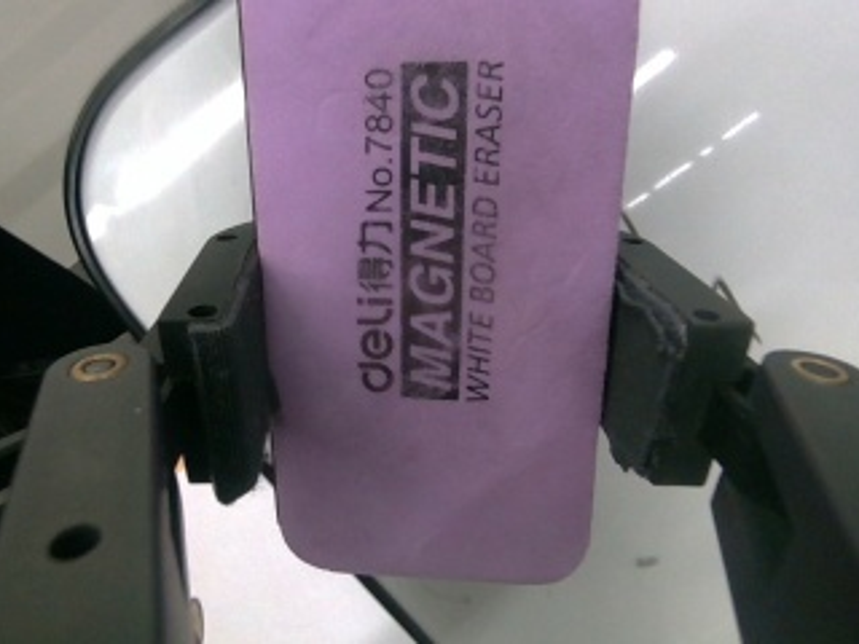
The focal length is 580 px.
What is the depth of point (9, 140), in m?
1.305
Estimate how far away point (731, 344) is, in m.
0.078
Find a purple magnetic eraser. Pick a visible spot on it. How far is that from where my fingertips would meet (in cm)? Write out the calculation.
Where the fingertips would meet: at (412, 297), depth ~ 10.8 cm
Purple magnetic eraser: at (438, 269), depth ~ 9.3 cm
Forward = object depth - fingertip depth = 9.3 - 10.8 = -1.5 cm
Right of the fingertips ~ 0.4 cm
Down from the fingertips ~ -0.4 cm
Straight-line distance = sqrt(forward**2 + right**2 + down**2) = sqrt((-1.5)**2 + 0.4**2 + (-0.4)**2) = 1.6 cm
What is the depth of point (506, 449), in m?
0.101
